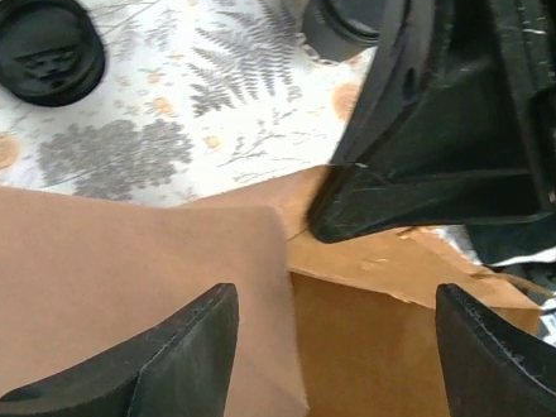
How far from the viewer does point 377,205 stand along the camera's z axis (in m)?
0.174

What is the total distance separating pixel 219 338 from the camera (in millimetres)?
125

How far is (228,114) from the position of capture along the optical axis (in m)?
0.551

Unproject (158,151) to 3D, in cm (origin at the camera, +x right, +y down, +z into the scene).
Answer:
(-11.0, -5.4, 53.0)

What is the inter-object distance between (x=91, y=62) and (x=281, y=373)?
0.404 meters

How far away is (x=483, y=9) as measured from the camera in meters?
0.111

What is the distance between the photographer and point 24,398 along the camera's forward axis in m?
0.075

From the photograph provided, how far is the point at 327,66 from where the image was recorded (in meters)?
0.584

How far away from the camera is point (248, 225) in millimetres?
156

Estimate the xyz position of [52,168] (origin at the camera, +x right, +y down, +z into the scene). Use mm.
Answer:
(-195, -35, 504)

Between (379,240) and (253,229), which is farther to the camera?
(379,240)

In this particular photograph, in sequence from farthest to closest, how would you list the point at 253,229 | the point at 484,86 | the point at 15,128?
the point at 15,128 > the point at 253,229 > the point at 484,86

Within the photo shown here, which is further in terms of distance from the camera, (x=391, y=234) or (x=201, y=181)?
(x=201, y=181)

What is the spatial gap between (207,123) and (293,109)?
90mm

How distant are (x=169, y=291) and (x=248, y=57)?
433 mm

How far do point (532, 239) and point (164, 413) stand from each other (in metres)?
0.541

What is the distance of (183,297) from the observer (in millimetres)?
164

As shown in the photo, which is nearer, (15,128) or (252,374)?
(252,374)

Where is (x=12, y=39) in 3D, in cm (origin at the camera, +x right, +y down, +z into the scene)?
(-21.7, -13.9, 48.1)

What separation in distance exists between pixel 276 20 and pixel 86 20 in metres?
0.188

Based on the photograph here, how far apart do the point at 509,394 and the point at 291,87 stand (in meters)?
0.516

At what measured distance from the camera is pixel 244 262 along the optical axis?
15.6 centimetres

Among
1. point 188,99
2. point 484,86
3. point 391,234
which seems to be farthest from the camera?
point 188,99
